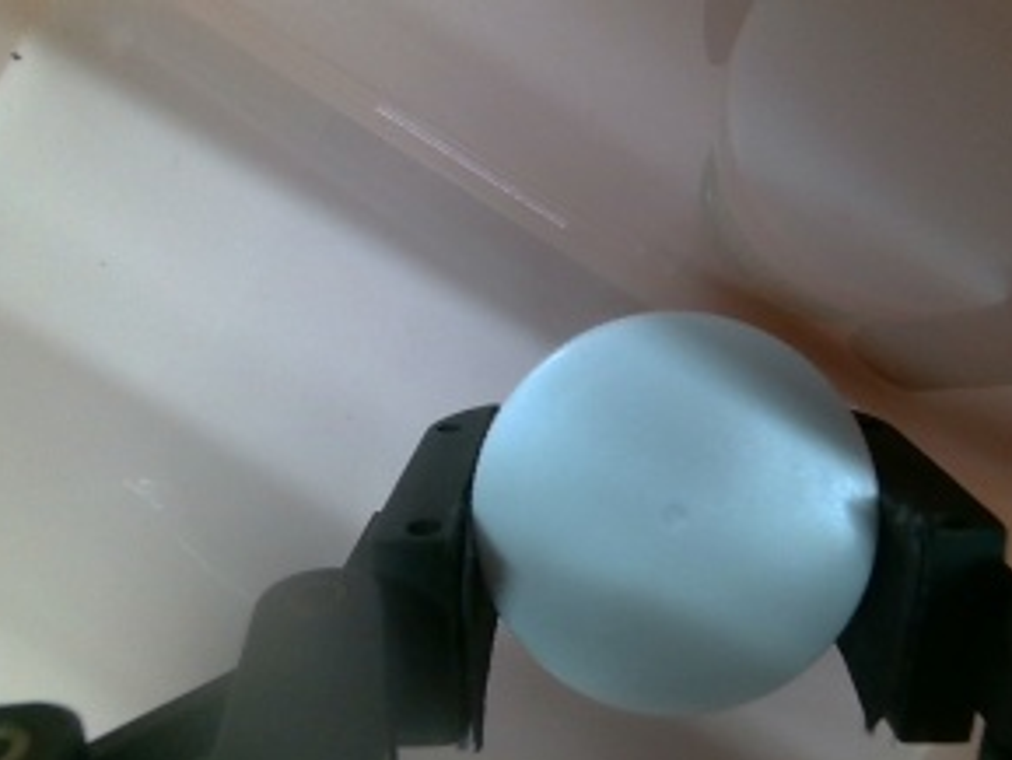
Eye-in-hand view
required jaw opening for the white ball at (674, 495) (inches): 1.7
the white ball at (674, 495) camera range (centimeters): 8.0
